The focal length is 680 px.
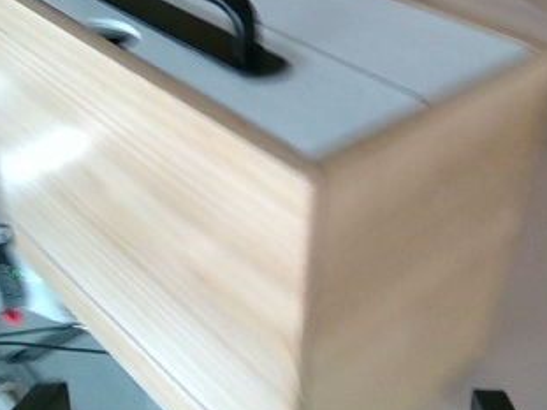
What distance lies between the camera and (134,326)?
46.1cm

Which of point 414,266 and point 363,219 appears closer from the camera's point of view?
point 363,219

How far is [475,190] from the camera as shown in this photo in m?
0.38

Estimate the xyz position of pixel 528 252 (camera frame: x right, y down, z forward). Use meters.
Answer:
(0.173, 0.032, 0.454)

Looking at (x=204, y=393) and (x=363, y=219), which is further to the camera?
(x=204, y=393)

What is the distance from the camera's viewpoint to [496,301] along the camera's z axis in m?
0.49

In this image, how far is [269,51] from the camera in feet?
1.15

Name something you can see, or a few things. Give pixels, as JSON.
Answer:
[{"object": "handle", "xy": [167, 0]}]

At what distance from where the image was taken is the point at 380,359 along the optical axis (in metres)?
0.39

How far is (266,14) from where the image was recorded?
396 mm

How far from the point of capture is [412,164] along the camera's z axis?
0.31 m

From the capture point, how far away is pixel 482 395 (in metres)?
0.14

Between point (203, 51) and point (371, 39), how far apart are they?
92 mm

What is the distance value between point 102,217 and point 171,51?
125 millimetres

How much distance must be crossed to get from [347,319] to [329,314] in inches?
0.71

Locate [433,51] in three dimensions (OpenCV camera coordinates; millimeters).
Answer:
(85, -81, 353)

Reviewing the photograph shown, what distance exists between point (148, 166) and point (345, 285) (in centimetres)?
11.9

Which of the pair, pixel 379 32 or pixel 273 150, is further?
pixel 379 32
